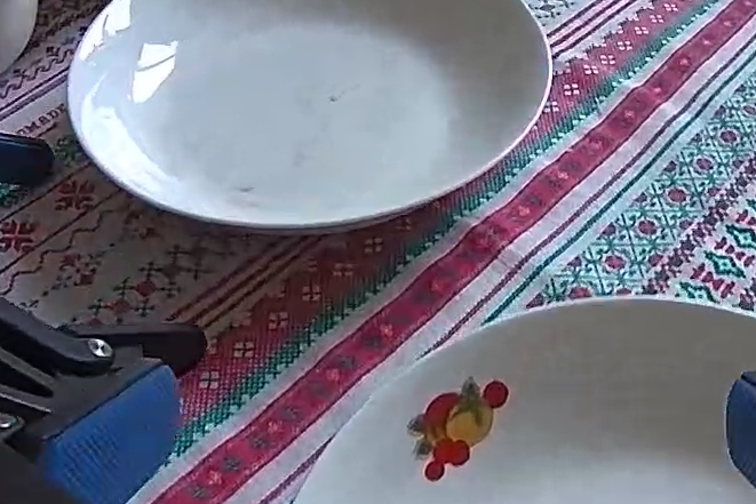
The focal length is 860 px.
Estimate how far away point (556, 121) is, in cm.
34.3
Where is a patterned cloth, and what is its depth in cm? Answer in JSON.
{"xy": [755, 132], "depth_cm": 34.0}
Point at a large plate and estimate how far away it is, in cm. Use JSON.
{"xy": [291, 80], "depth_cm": 34.9}
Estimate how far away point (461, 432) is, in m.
0.217
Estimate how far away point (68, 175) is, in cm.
30.7
